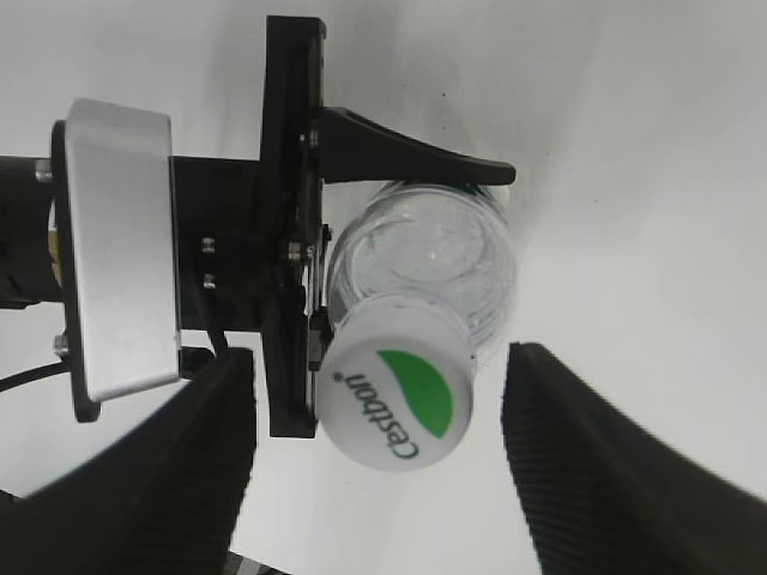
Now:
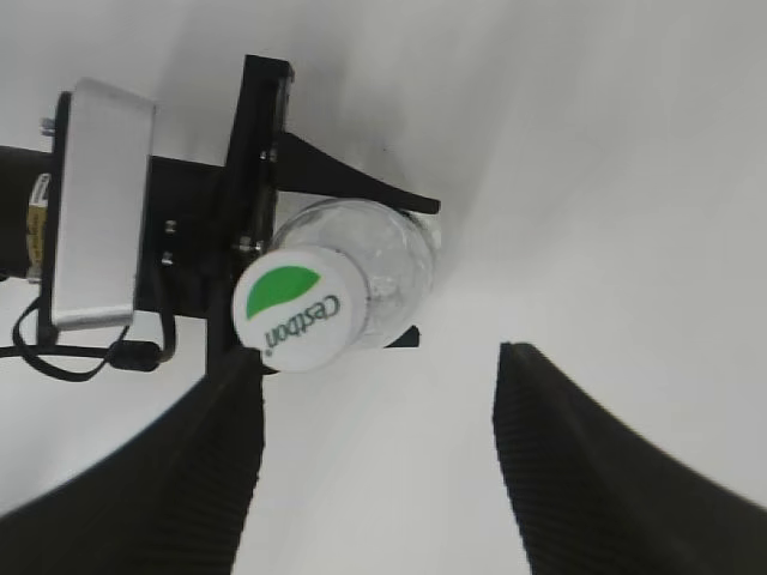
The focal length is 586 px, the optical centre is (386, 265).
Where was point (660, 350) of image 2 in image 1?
out of view
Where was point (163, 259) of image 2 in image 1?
[205, 282]
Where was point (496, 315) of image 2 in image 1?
[595, 278]
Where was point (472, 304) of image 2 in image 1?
[565, 269]
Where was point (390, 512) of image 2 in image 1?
[499, 501]
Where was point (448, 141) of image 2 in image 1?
[514, 85]
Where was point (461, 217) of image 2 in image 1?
[540, 171]
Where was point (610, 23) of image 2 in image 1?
out of view
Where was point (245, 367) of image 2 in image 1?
on the gripper
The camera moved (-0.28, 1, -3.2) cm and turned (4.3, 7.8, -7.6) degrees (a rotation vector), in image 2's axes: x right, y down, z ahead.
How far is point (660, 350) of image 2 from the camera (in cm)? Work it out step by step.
Same point in image 1: out of view, so can't triangulate
Depth ≈ 28.7 cm
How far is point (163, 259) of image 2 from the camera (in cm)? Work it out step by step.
Same point in image 1: (205, 282)
Lens distortion: small
Without the rotation = (205, 282) rotated by (-4.3, -7.8, 7.6) degrees = (109, 297)
Shift in x = 109 − 163 = -54 px
Pixels from centre = 109 − 386 = -277 px
Depth = (focal length × move right − pixels from centre × move ahead) / shift = (586 × (-0.28) − (-277) × (-3.2)) / (-54) = (-164.08 − 886.4) / (-54) = -1050.48 / (-54) = 19.5 cm
